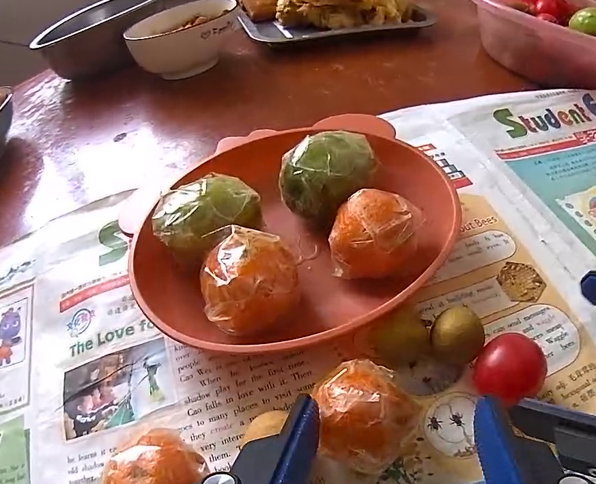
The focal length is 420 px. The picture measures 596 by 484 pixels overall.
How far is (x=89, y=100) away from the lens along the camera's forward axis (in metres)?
0.397

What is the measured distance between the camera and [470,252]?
0.199m

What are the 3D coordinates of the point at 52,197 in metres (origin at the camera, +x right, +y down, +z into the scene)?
(-0.190, -0.040, 0.284)

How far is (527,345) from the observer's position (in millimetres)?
136

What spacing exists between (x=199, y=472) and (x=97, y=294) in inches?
4.87

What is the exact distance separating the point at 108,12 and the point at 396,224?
54.9 centimetres

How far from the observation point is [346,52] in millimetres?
388

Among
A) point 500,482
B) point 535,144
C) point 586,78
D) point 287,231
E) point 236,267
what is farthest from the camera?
point 586,78

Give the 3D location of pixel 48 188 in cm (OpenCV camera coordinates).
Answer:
(-20.2, -4.9, 29.3)

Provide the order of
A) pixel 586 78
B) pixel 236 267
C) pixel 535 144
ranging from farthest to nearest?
1. pixel 586 78
2. pixel 535 144
3. pixel 236 267

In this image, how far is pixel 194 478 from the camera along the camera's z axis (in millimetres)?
115

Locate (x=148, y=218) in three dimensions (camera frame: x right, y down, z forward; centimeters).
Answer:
(-7.6, -1.4, 20.4)

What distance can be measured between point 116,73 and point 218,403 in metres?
0.426

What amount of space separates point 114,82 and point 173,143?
0.644 feet

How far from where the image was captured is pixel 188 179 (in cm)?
22.5

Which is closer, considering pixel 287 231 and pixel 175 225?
pixel 175 225

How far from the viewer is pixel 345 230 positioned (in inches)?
6.88

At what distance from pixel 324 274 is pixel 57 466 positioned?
156 millimetres

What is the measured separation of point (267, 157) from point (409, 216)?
104 millimetres

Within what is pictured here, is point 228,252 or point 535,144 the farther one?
point 535,144

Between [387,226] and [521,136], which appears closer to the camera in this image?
[387,226]

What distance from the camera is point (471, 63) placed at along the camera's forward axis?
1.187 feet

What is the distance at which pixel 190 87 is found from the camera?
37.1cm
